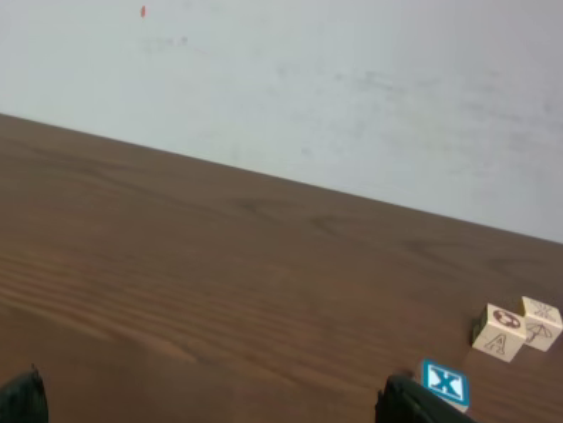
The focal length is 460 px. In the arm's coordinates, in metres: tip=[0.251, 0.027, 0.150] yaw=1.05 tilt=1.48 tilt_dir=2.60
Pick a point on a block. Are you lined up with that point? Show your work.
Block: at (499, 328)
Going straight down, the gripper lands: below the picture
Gap right in the picture ~ 0.257 m
Gap up in the picture ~ 0.211 m
Picture right, in the arm's axes = (cos(yaw), sin(yaw)) = (cos(1.05), sin(1.05)) = (0.498, 0.867)
Picture up, in the arm's axes = (-sin(yaw), cos(yaw)) = (-0.867, 0.498)
Move = gap right * picture right + gap up * picture up = 0.257 * (0.498, 0.867) + 0.211 * (-0.867, 0.498) = (-0.055, 0.328) m
Target = tip + move = (0.251, 0.027) + (-0.055, 0.328) = (0.196, 0.355) m
Length of the move = sqrt((-0.055)**2 + 0.328**2) = 0.333 m
Lined up (within 0.02 m)? 0.333 >= 0.02, so no
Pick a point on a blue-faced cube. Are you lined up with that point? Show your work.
Blue-faced cube: at (440, 378)
Going straight down, the gripper lands: below the picture
Gap right in the picture ~ 0.177 m
Gap up in the picture ~ 0.148 m
Picture right, in the arm's axes = (cos(yaw), sin(yaw)) = (cos(1.05), sin(1.05)) = (0.498, 0.867)
Picture up, in the arm's axes = (-sin(yaw), cos(yaw)) = (-0.867, 0.498)
Move = gap right * picture right + gap up * picture up = 0.177 * (0.498, 0.867) + 0.148 * (-0.867, 0.498) = (-0.040, 0.227) m
Target = tip + move = (0.251, 0.027) + (-0.040, 0.227) = (0.211, 0.254) m
Length of the move = sqrt((-0.040)**2 + 0.227**2) = 0.230 m
Lined up (within 0.02 m)? 0.230 >= 0.02, so no
